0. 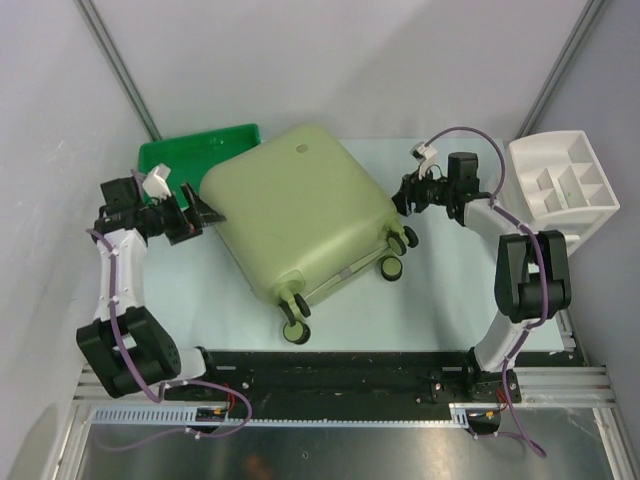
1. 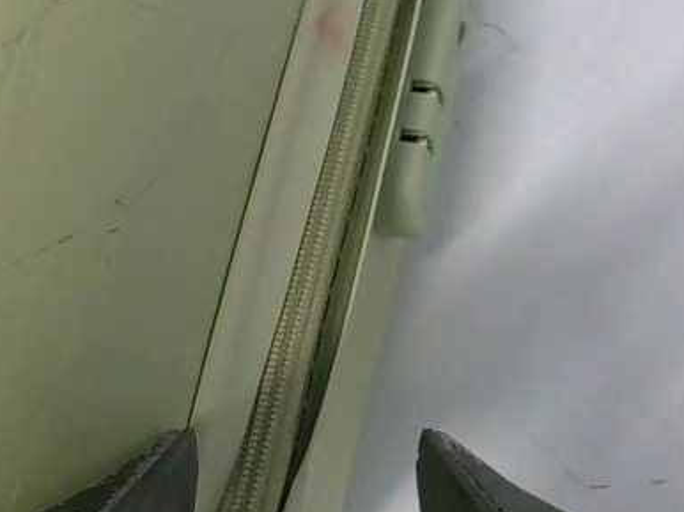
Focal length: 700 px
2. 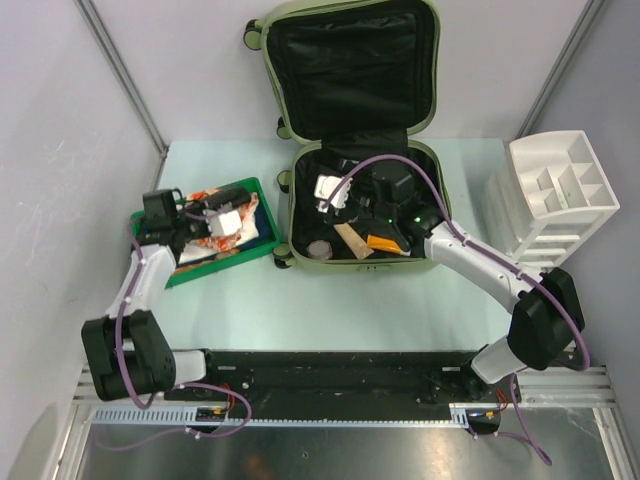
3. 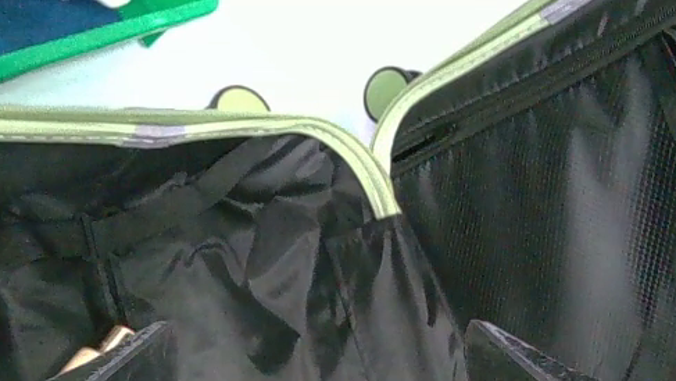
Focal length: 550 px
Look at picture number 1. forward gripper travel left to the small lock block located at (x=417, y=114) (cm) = 9
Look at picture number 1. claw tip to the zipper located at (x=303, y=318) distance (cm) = 3
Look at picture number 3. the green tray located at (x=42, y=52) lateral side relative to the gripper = left
